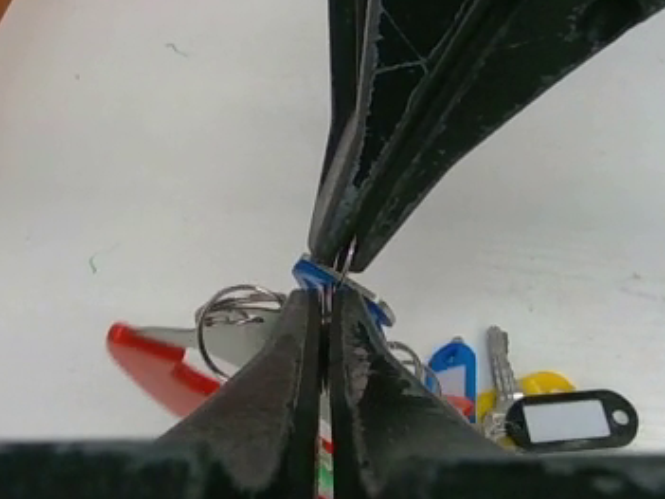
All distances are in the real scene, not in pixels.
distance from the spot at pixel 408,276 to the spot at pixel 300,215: 2 in.
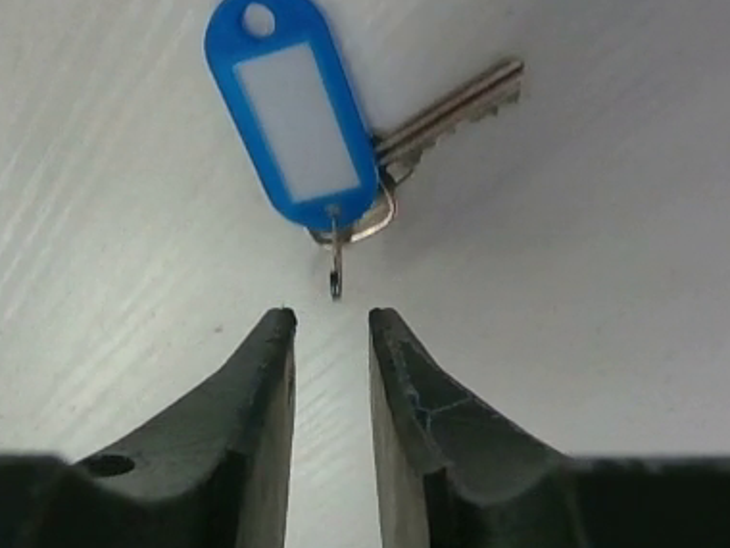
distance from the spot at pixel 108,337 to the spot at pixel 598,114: 5 in.
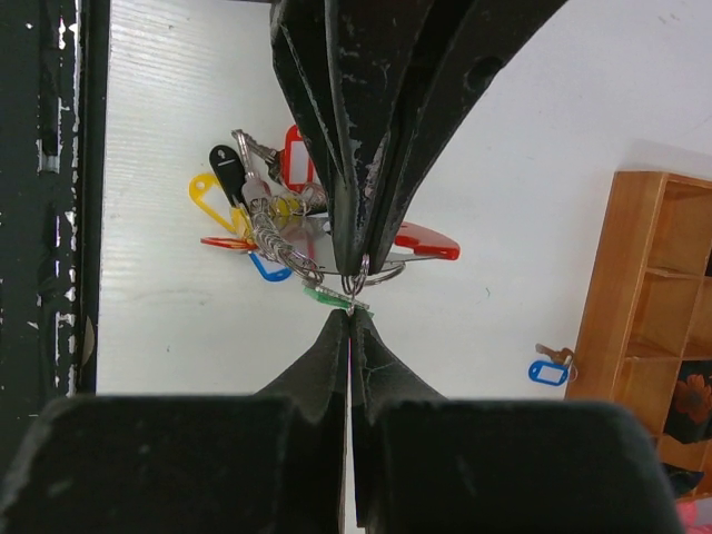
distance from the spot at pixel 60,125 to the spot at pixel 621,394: 22 in.
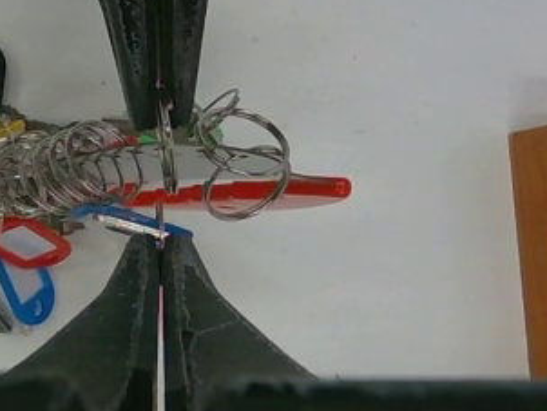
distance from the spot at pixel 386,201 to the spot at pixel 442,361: 3 in.
